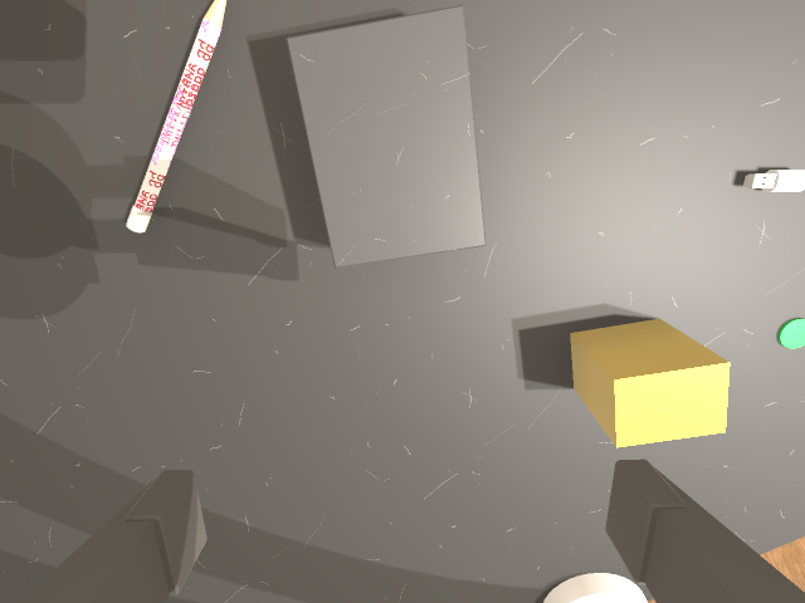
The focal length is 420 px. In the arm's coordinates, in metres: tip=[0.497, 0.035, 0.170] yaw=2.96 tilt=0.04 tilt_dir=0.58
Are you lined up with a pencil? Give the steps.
Pencil: at (177, 116)
Where the gripper would land: (408, 285)
Offset right in the image ≈ -0.127 m
Offset up in the image ≈ 0.104 m
Image right, in the arm's axes = (cos(yaw), sin(yaw)) = (cos(2.96), sin(2.96)) = (-0.984, 0.181)
Image up, in the arm's axes = (-sin(yaw), cos(yaw)) = (-0.181, -0.984)
Move = offset right × image right + offset up × image up = -0.127 × (-0.984, 0.181) + 0.104 × (-0.181, -0.984) = (0.106, -0.125) m
New position = tip + move = (0.497, 0.035) + (0.106, -0.125) = (0.603, -0.090) m
Distance to move = √(0.106² + (-0.125)²) = 0.164 m
Lined up (within 0.02 m)? 0.164 ≥ 0.02, so no
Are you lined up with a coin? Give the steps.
Coin: at (793, 333)
Where the gripper would land: (408, 285)
Offset right in the image ≈ 0.253 m
Offset up in the image ≈ -0.036 m
Image right, in the arm's axes = (cos(yaw), sin(yaw)) = (cos(2.96), sin(2.96)) = (-0.984, 0.181)
Image up, in the arm's axes = (-sin(yaw), cos(yaw)) = (-0.181, -0.984)
Move = offset right × image right + offset up × image up = 0.253 × (-0.984, 0.181) + (-0.036) × (-0.181, -0.984) = (-0.242, 0.081) m
New position = tip + move = (0.497, 0.035) + (-0.242, 0.081) = (0.255, 0.116) m
Distance to move = √((-0.242)² + 0.081²) = 0.255 m
Lined up (within 0.02 m)? 0.255 ≥ 0.02, so no
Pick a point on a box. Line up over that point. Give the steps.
Box: at (393, 136)
Where the gripper would land: (408, 285)
Offset right in the image ≈ -0.006 m
Offset up in the image ≈ 0.088 m
Image right, in the arm's axes = (cos(yaw), sin(yaw)) = (cos(2.96), sin(2.96)) = (-0.984, 0.181)
Image up, in the arm's axes = (-sin(yaw), cos(yaw)) = (-0.181, -0.984)
Move = offset right × image right + offset up × image up = -0.006 × (-0.984, 0.181) + 0.088 × (-0.181, -0.984) = (-0.010, -0.088) m
New position = tip + move = (0.497, 0.035) + (-0.010, -0.088) = (0.487, -0.053) m
Distance to move = √((-0.010)² + (-0.088)²) = 0.089 m
Lined up to begin with (within 0.02 m)? 0.089 ≥ 0.02, so no
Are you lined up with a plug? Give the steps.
Plug: at (777, 181)
Where the gripper would land: (408, 285)
Offset right in the image ≈ 0.210 m
Offset up in the image ≈ 0.062 m
Image right, in the arm's axes = (cos(yaw), sin(yaw)) = (cos(2.96), sin(2.96)) = (-0.984, 0.181)
Image up, in the arm's axes = (-sin(yaw), cos(yaw)) = (-0.181, -0.984)
Move = offset right × image right + offset up × image up = 0.210 × (-0.984, 0.181) + 0.062 × (-0.181, -0.984) = (-0.218, -0.023) m
New position = tip + move = (0.497, 0.035) + (-0.218, -0.023) = (0.279, 0.012) m
Distance to move = √((-0.218)² + (-0.023)²) = 0.219 m
Lined up (within 0.02 m)? 0.219 ≥ 0.02, so no
